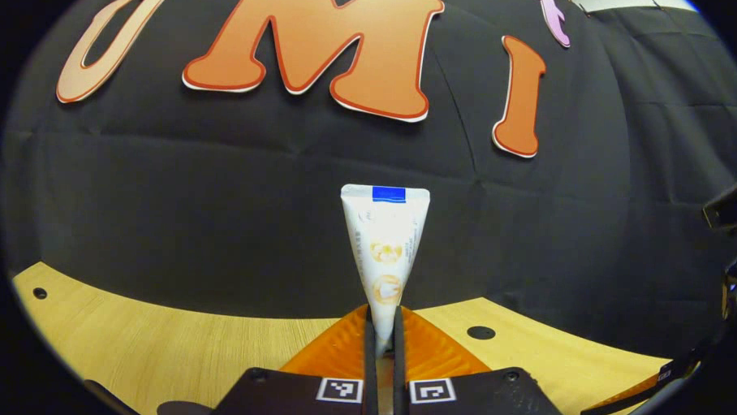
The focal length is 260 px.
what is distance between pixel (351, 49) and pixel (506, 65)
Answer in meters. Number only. 0.356
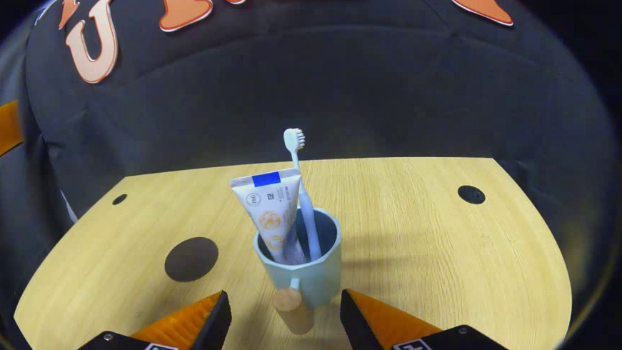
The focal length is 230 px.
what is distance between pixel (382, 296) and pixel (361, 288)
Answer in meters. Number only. 0.027
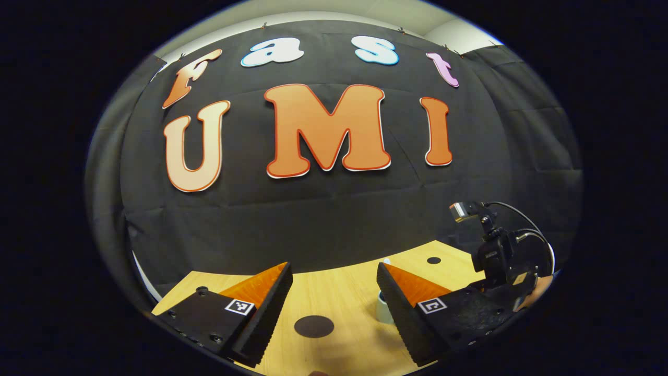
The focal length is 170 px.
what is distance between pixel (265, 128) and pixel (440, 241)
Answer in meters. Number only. 0.913
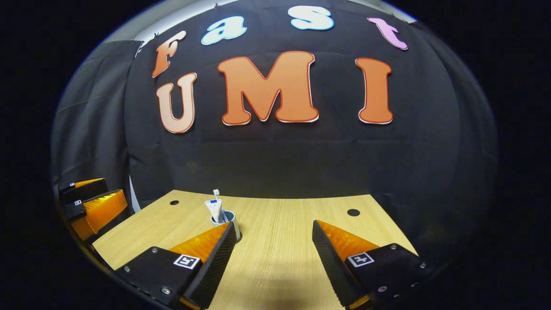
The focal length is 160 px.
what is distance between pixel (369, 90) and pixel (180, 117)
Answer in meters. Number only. 0.799
